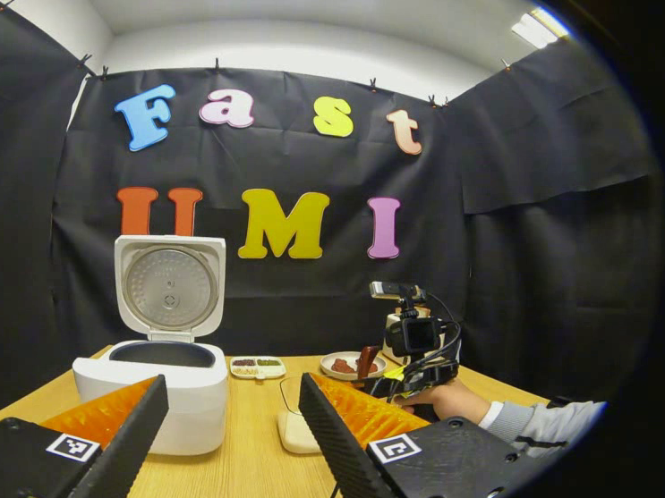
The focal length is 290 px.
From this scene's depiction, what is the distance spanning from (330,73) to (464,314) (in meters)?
1.447

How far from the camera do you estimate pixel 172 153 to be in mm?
889

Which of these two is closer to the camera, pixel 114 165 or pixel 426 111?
pixel 114 165

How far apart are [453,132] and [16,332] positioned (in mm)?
2138

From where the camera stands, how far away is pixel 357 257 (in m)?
1.161

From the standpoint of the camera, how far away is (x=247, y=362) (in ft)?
2.438

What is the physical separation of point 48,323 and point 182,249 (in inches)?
30.01

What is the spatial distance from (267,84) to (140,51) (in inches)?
28.37

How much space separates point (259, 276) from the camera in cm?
101.9

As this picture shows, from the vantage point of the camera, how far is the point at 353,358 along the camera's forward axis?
835 mm

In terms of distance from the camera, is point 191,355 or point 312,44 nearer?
point 191,355

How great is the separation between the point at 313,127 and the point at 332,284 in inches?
28.99

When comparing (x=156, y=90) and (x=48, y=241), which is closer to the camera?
(x=48, y=241)

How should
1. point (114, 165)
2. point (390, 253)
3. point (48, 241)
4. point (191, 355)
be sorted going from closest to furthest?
point (191, 355) < point (48, 241) < point (114, 165) < point (390, 253)

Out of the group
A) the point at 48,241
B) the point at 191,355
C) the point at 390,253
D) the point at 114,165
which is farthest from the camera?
the point at 390,253

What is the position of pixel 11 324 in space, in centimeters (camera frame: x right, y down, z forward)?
(-96.3, 28.2, 42.2)

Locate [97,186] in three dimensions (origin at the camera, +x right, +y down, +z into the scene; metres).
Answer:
(-0.835, -0.280, 0.760)

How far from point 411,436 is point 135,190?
1.091 metres

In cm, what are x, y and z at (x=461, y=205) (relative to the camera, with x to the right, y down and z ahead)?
(66.1, -24.0, 132.1)

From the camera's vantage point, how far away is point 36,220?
0.565 metres

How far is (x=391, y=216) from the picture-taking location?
121.3cm

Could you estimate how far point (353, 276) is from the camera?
1.153 meters

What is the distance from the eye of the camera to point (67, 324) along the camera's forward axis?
2.226 feet
